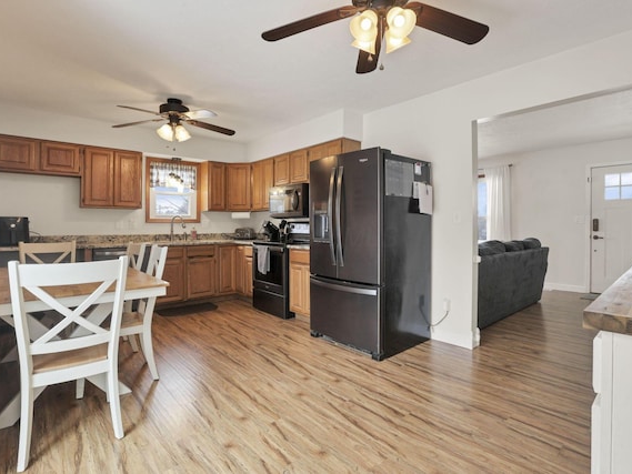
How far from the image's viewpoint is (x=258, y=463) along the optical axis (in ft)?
5.48

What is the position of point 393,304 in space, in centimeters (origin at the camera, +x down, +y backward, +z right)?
(59, -303, 68)

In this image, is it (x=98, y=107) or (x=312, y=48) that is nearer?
(x=312, y=48)

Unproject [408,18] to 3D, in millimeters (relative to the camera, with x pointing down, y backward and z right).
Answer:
(-1057, -1674, 447)

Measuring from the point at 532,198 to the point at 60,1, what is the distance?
678cm

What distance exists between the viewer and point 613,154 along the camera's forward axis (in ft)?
17.4

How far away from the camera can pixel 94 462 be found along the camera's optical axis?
169 centimetres

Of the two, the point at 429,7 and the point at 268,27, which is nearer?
the point at 429,7

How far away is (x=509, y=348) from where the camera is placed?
3.15m

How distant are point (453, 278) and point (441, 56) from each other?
6.31 ft

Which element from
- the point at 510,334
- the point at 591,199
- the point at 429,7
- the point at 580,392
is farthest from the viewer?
the point at 591,199

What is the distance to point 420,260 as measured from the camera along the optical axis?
3.31 m

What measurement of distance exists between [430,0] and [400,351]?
2643mm

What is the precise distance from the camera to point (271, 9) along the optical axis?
85.9 inches

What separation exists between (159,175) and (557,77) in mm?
5064

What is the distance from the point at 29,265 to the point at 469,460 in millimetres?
2226

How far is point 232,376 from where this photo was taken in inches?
103

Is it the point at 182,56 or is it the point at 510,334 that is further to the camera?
the point at 510,334

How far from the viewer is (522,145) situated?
571 cm

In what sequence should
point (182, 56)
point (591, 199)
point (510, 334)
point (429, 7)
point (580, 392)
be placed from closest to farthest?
point (429, 7), point (580, 392), point (182, 56), point (510, 334), point (591, 199)

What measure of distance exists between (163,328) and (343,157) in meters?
2.68

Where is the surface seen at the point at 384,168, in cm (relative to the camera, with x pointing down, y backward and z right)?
(-58, -292, 58)

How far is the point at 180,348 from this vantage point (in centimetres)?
325
